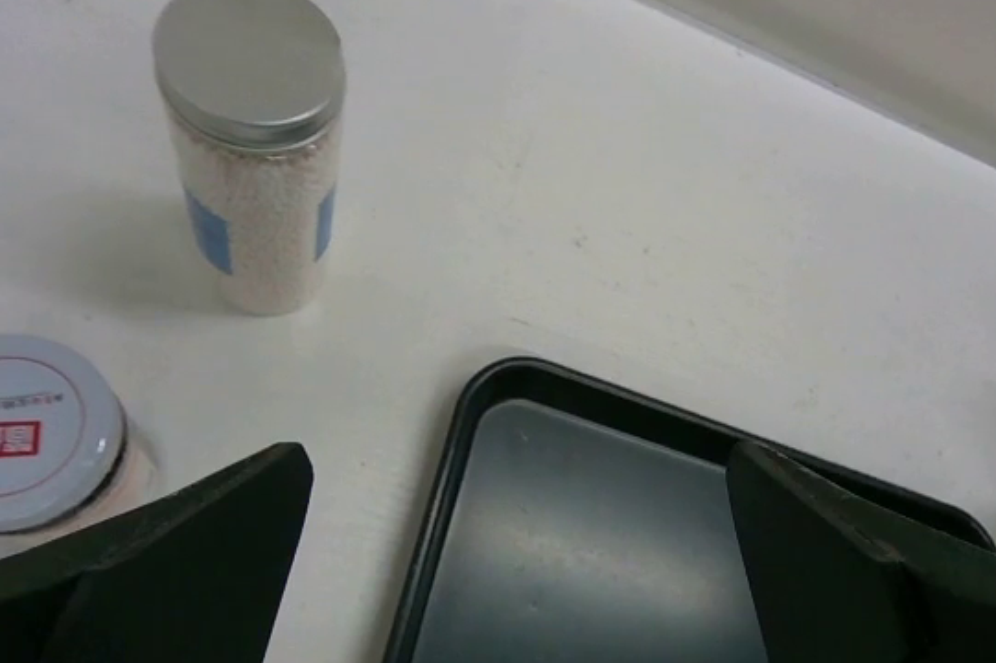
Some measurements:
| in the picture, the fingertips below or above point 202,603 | above |
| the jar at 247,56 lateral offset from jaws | left by 3.4 in |
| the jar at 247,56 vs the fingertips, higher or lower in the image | higher |
